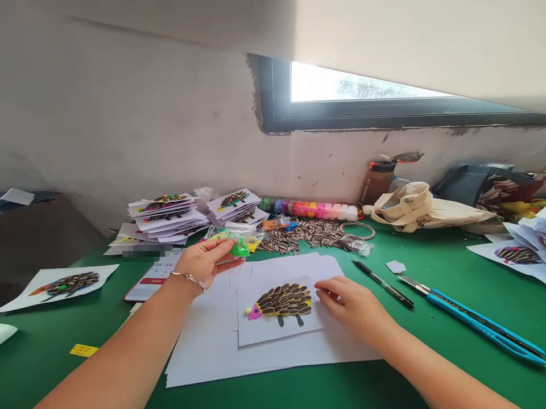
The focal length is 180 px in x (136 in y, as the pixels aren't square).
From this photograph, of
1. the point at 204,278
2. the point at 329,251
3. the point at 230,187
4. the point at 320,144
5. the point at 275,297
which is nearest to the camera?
the point at 204,278

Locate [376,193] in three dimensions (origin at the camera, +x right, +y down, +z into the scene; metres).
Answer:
(0.327, -0.047, 0.558)

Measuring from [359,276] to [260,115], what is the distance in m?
0.564

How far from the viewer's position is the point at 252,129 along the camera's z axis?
493 mm

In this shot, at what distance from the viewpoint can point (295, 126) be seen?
490mm

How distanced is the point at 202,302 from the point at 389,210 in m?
0.534

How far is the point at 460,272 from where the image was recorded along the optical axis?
366 mm

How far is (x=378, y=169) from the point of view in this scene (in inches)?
21.13

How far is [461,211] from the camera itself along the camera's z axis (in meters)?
0.450

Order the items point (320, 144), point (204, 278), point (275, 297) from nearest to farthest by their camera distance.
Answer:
point (204, 278)
point (275, 297)
point (320, 144)

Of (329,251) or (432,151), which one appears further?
(432,151)

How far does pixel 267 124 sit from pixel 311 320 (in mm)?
583

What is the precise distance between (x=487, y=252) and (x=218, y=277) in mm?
628

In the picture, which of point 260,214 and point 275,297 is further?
point 260,214

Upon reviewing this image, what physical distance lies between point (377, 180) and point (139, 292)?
0.688 metres

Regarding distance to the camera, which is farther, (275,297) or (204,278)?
(275,297)

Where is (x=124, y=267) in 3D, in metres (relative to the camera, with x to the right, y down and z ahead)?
(-0.484, 0.271, 0.568)

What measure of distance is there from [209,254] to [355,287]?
23.3 centimetres

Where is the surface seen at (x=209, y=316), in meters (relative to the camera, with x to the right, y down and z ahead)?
(-0.107, 0.251, 0.296)

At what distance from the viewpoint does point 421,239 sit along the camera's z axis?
47.9cm

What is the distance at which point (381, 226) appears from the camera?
0.524 metres

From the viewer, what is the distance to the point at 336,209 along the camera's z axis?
54.2cm

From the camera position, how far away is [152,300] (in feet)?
0.720
